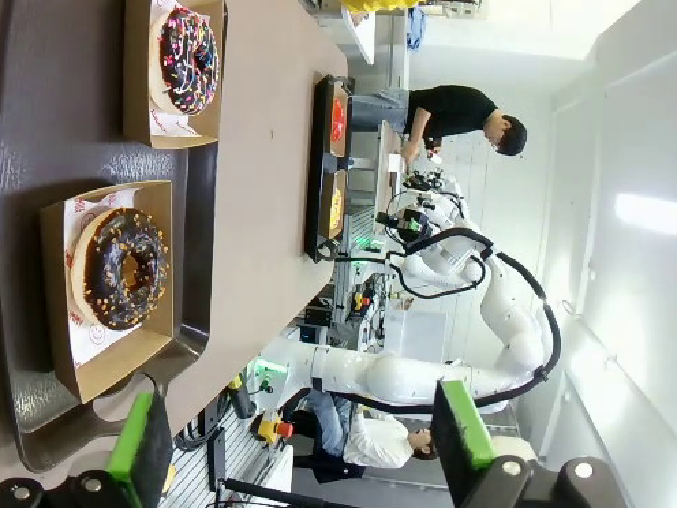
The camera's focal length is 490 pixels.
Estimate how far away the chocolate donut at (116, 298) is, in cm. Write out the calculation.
Actual span ≈ 8.8 cm
Edges: (106, 326), (133, 209)
Span in the image = √((133 − 106)² + (326 − 209)²) = 120 px
Distance from the camera = focal length × actual span ÷ span in the image = 490 × 8.8 ÷ 120 = 35.9 cm
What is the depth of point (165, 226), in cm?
41.4
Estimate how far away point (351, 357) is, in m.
1.18
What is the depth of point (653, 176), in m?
2.70
